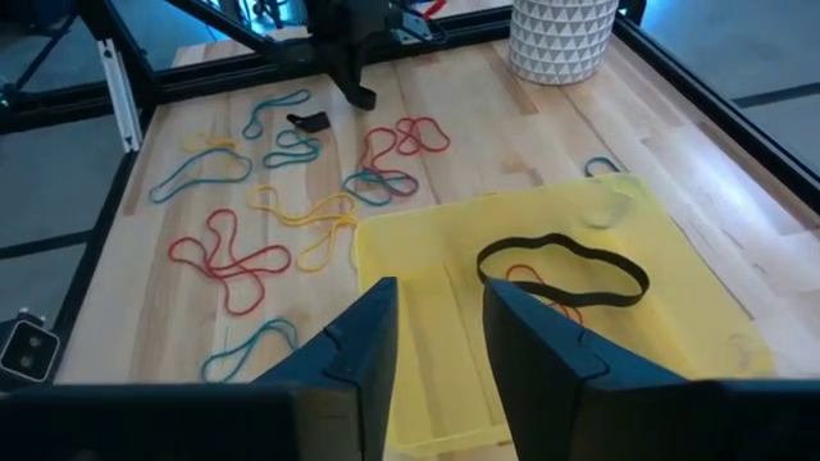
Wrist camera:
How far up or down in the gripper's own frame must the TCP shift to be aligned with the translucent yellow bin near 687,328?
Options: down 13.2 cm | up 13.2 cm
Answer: down 13.2 cm
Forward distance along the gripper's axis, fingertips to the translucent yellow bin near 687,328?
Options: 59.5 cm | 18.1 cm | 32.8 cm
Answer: 18.1 cm
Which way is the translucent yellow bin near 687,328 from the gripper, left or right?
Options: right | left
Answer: right
